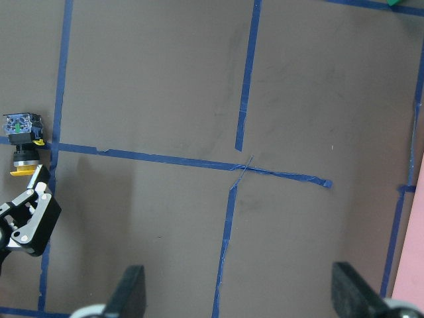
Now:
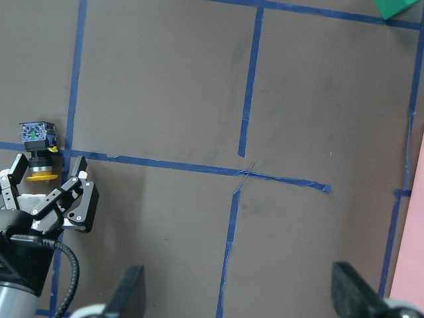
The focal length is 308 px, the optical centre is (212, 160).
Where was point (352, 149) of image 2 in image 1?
[354, 142]
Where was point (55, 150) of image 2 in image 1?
[42, 143]
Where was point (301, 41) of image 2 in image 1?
[301, 28]
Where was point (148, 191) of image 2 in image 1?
[140, 186]
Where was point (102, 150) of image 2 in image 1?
[91, 143]
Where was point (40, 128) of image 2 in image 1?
[25, 119]
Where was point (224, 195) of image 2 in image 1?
[221, 190]
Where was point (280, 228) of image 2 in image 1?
[279, 225]
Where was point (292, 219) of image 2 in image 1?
[291, 216]
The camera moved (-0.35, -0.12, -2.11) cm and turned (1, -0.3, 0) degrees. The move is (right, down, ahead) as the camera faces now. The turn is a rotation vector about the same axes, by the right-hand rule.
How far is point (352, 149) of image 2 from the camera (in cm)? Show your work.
Same point in image 1: (354, 142)
Lens distortion: small
Without the rotation = (354, 142) rotated by (-1, 0.3, 0) degrees = (356, 147)
Disparity in x = 356 − 352 = 4 px, too small to triangulate
Depth ≈ 43.9 cm
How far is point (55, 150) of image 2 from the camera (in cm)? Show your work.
Same point in image 1: (42, 143)
Lens distortion: small
Without the rotation = (42, 143) rotated by (-1, 0.3, 0) degrees = (44, 148)
Disparity in x = 44 − 55 = -11 px
Pixels from centre = 44 − 212 = -168 px
Depth = (focal length × move right − pixels from centre × move ahead) / disparity = (308 × (-0.35) − (-168) × (-2.11)) / (-11) = (-107.8 − 354.48) / (-11) = -462.28 / (-11) = 42.0 cm
